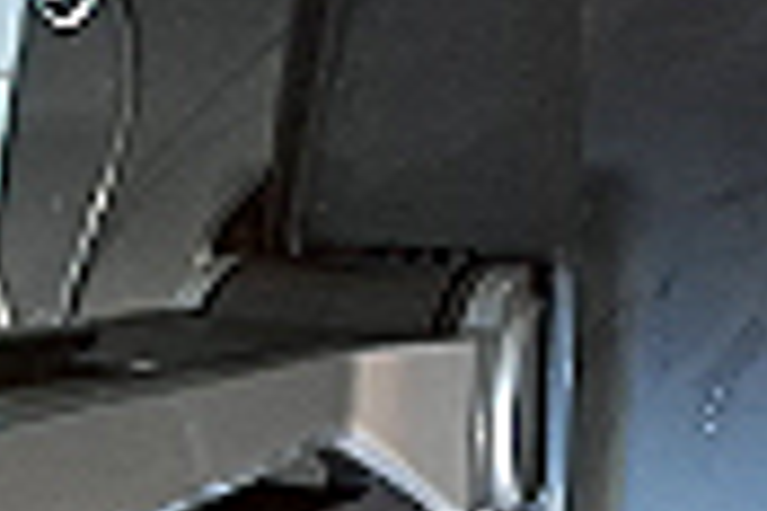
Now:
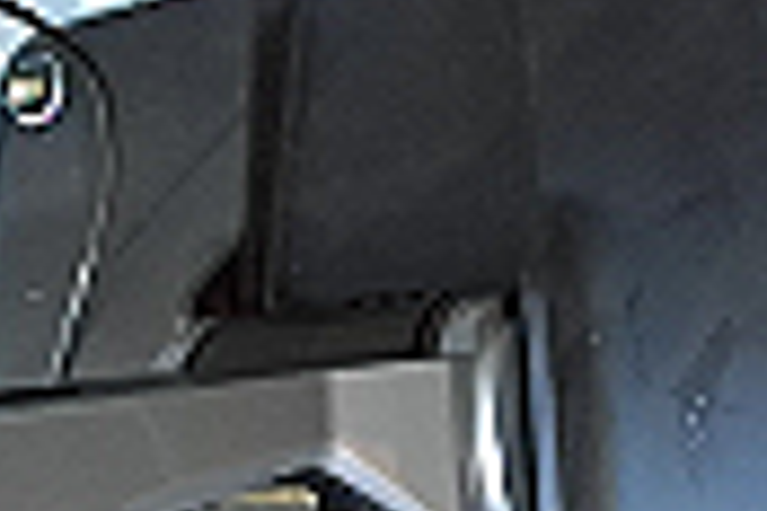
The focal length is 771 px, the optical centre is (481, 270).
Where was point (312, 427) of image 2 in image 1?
[332, 409]
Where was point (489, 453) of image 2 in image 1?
[502, 430]
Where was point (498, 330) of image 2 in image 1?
[524, 305]
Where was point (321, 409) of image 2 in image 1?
[342, 391]
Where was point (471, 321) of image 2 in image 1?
[498, 295]
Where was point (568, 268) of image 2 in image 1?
[602, 245]
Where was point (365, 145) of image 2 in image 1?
[404, 85]
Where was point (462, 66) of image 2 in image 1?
[514, 12]
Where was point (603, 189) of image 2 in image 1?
[649, 166]
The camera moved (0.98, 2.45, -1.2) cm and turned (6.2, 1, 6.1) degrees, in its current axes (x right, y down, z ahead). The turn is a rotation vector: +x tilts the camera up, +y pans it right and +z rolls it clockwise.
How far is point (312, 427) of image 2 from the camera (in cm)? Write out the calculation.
Match in image 1: (332, 409)
Lens distortion: small
With the camera's turn undone = (332, 409) rotated by (-6.2, -1, -6.1) degrees = (334, 514)
Shift in y = 514 - 427 = 87 px
Pixels from centre = 514 - 270 = 244 px
Depth = (focal length * move down - pixels from centre * move ahead) / shift = (771 * 2.45 - 244 * (-1.2)) / 87 = (1888.95 - (-292.8)) / 87 = 2181.75 / 87 = 25.1 cm
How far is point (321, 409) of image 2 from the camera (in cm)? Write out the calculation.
Match in image 1: (342, 391)
Lens distortion: small
With the camera's turn undone = (342, 391) rotated by (-6.2, -1, -6.1) degrees = (343, 494)
Shift in y = 494 - 409 = 85 px
Pixels from centre = 494 - 270 = 224 px
Depth = (focal length * move down - pixels from centre * move ahead) / shift = (771 * 2.45 - 224 * (-1.2)) / 85 = (1888.95 - (-268.8)) / 85 = 2157.75 / 85 = 25.4 cm
